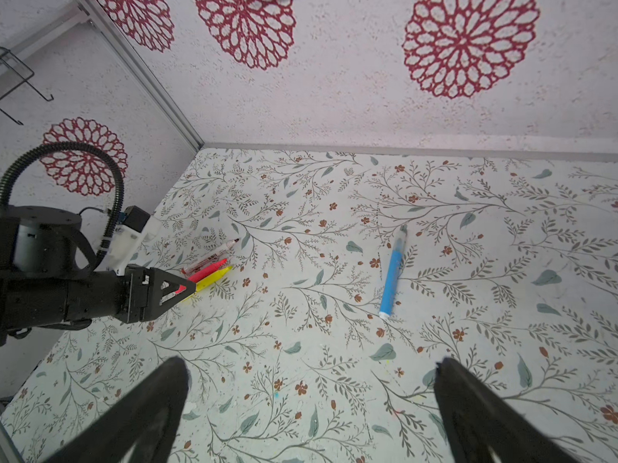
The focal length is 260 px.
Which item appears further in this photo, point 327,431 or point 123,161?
point 123,161

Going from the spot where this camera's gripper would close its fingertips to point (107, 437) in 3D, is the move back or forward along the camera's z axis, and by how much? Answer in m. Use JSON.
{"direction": "back", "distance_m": 0.034}

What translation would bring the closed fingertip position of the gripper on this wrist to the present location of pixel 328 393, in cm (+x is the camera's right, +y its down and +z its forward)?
(2.5, 15.2, 25.2)

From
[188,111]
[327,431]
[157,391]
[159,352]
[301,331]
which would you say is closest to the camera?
[157,391]

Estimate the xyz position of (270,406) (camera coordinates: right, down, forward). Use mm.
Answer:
(-52, 225, 363)

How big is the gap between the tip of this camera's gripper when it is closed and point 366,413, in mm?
287

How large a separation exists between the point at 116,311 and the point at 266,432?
0.816 ft

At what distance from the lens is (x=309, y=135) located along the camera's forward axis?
63.8 centimetres

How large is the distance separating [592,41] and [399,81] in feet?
0.793

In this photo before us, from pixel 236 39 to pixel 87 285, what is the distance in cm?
48.1

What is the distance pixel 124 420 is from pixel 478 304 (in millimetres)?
386

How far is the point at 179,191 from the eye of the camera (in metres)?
0.718

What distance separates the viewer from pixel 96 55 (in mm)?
606

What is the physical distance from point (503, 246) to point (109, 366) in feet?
2.269

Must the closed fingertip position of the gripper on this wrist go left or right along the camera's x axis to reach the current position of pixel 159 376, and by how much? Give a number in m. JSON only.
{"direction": "left", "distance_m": 0.047}

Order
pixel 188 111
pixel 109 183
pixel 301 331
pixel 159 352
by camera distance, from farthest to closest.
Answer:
1. pixel 188 111
2. pixel 109 183
3. pixel 159 352
4. pixel 301 331

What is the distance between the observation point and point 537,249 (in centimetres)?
34.8

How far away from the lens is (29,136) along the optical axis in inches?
21.22

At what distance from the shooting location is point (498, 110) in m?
0.425

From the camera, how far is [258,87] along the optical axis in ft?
1.919

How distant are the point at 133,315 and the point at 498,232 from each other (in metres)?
0.518

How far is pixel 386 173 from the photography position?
0.504m

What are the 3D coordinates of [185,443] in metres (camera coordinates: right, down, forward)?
(-0.175, 0.281, 0.377)

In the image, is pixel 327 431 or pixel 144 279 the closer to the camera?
pixel 327 431

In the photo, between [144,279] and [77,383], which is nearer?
[144,279]

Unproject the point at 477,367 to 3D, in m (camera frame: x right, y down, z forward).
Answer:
(0.199, 0.151, 0.307)

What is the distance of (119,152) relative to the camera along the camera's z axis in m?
0.683
